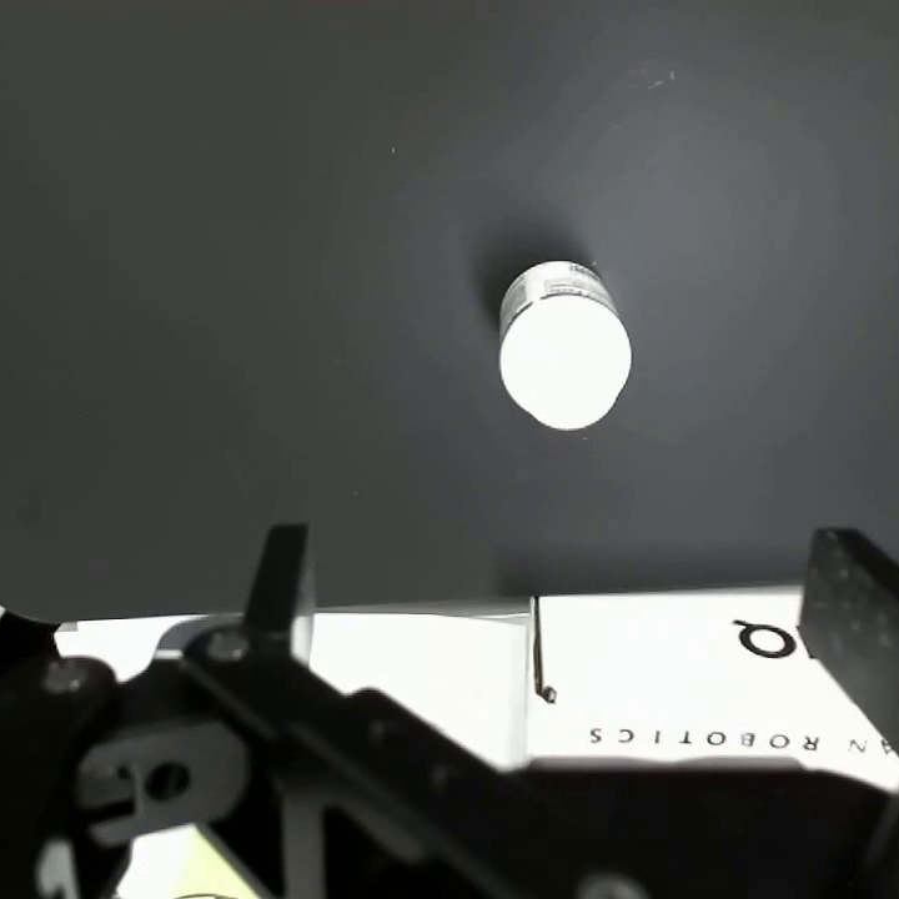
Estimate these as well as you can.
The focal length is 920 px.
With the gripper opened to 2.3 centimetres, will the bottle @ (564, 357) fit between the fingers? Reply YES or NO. NO
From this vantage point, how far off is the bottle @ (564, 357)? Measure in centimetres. 38.1
